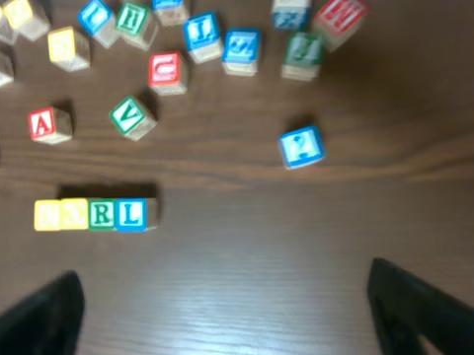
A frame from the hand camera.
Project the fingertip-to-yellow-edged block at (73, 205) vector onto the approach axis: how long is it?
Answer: 0.203 m
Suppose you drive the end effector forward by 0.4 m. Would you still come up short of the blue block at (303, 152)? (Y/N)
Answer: N
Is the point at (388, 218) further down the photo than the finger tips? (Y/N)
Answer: N
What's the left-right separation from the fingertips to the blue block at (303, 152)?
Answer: Right 0.074 m
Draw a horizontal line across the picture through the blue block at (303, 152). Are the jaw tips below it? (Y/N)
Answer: Y
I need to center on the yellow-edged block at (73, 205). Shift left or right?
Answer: Left
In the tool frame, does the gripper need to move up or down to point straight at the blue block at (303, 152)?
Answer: Down
